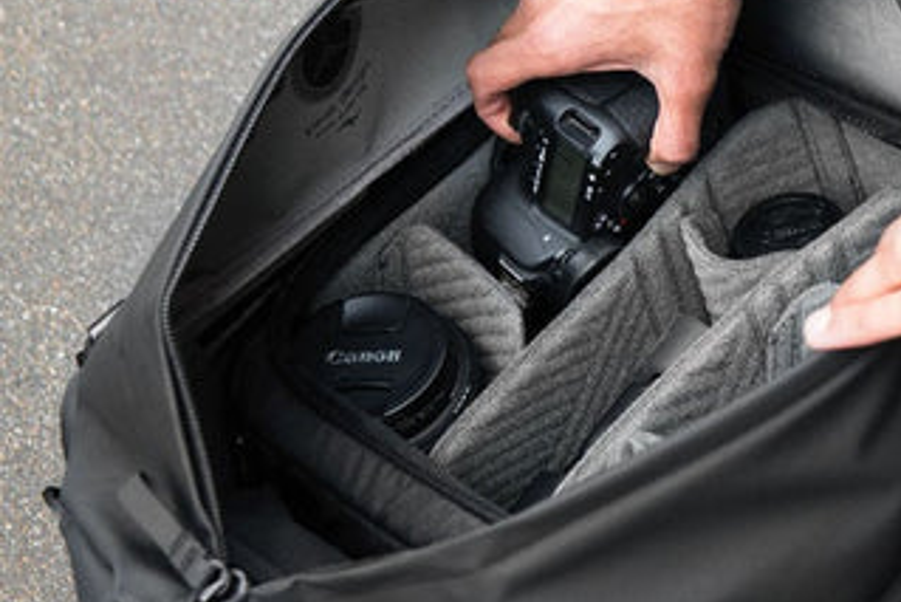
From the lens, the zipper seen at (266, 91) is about 1.13 metres away.
